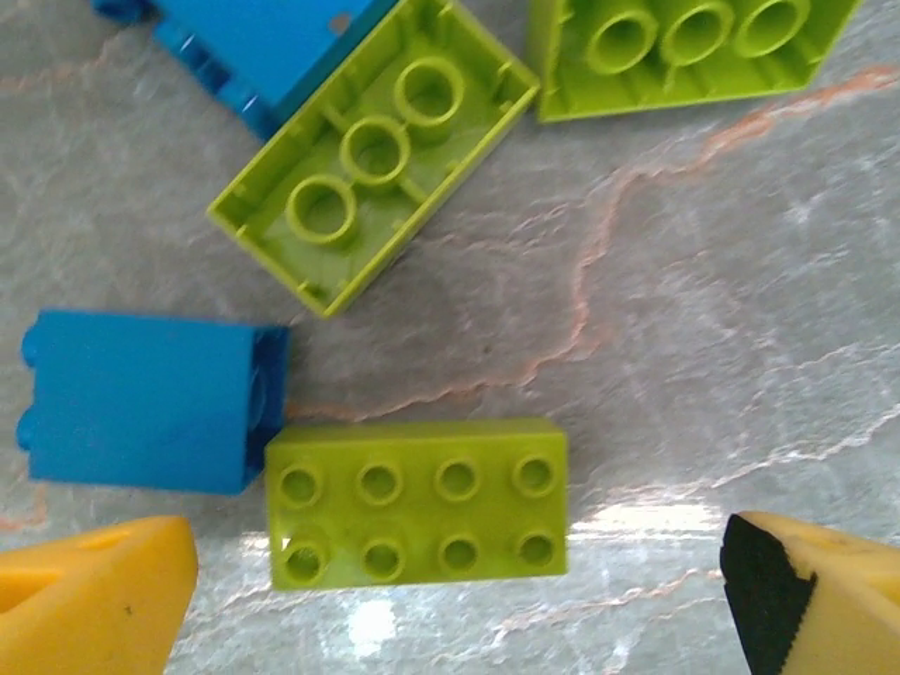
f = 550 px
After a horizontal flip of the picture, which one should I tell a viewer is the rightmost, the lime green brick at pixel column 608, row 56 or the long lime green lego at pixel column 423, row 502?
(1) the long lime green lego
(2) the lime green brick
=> 1
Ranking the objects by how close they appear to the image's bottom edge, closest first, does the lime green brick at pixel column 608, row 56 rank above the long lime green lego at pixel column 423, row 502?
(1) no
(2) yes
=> 1
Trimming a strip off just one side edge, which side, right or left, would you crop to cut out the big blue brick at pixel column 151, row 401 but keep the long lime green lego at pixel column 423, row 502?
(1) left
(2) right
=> 1
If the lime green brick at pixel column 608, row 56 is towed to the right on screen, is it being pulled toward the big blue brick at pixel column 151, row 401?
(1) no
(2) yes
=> 1
